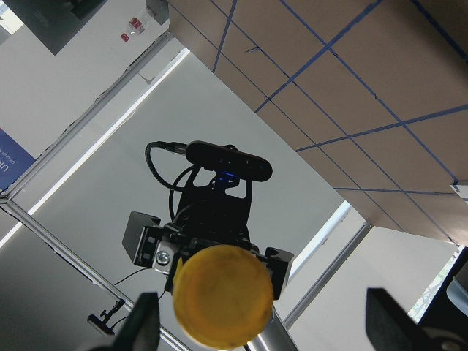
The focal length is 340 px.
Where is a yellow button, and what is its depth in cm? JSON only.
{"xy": [223, 289], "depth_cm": 11.8}
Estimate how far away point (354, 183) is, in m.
1.262
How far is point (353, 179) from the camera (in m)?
1.235
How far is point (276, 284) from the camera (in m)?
0.257
